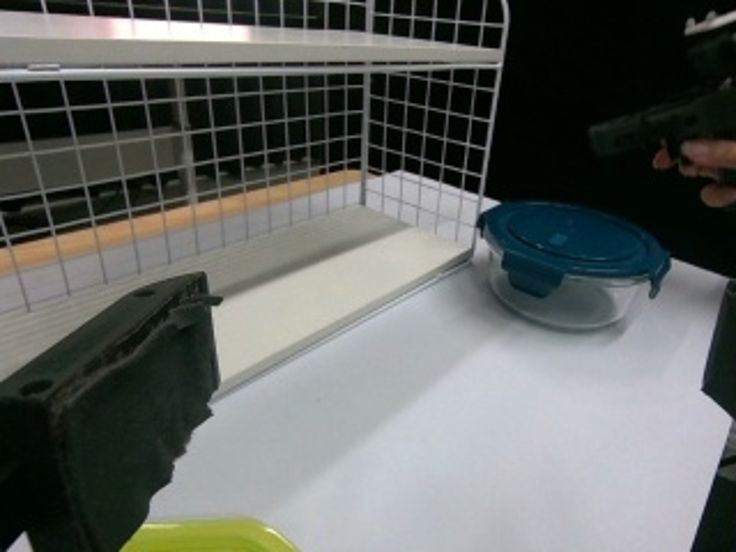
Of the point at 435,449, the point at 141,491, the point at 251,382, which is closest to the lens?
the point at 141,491

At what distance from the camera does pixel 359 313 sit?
39.3 cm

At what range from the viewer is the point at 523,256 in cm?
36.6

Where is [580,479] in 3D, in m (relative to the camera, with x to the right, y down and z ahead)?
(0.118, 0.113, 0.267)

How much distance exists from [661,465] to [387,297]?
22.6 cm

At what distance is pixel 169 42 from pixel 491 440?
262 millimetres

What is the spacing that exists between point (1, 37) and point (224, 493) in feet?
0.692

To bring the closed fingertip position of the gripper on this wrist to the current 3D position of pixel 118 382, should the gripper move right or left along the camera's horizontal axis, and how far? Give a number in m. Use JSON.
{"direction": "left", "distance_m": 0.049}

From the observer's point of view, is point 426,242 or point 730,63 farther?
point 426,242

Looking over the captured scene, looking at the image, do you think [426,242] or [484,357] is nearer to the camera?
[484,357]

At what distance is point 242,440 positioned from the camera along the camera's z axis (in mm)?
286

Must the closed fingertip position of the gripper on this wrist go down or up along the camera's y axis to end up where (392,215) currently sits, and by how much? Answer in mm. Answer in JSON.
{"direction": "up", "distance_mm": 81}

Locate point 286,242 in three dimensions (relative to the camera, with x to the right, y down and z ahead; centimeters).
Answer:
(-7.7, -3.2, 48.6)

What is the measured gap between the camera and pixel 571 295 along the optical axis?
0.413 m

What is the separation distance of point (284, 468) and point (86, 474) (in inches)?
9.01

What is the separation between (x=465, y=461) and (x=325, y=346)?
0.136 meters

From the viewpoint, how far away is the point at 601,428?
0.986ft

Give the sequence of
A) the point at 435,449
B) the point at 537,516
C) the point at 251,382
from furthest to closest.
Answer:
the point at 251,382, the point at 435,449, the point at 537,516

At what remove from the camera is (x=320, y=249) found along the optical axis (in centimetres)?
47.6

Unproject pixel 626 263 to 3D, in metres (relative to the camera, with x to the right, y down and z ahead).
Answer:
(0.196, -0.010, 0.361)

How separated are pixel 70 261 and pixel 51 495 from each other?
0.446m

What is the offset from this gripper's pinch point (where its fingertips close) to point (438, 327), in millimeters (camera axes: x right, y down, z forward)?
(36, 33, 281)

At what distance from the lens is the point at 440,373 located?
34.4 centimetres

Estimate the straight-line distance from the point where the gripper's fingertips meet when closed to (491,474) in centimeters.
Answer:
19.3

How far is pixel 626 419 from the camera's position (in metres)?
0.308

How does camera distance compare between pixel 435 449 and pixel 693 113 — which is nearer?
pixel 435 449

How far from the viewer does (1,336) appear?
0.340 meters
